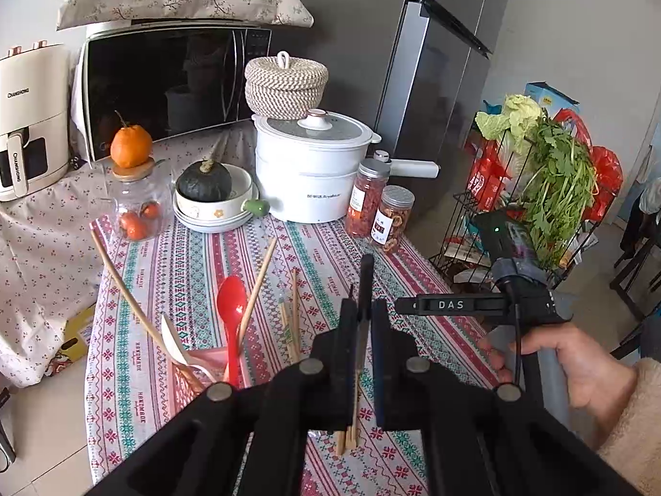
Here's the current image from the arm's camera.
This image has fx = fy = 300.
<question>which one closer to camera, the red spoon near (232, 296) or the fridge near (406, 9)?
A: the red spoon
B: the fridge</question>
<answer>A: the red spoon</answer>
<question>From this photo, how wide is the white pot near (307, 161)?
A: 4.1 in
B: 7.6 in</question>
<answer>B: 7.6 in</answer>
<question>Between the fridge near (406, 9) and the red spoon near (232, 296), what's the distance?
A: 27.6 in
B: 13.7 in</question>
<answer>A: 27.6 in</answer>
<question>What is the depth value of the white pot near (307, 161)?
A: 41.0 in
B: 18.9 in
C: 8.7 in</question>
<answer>B: 18.9 in</answer>
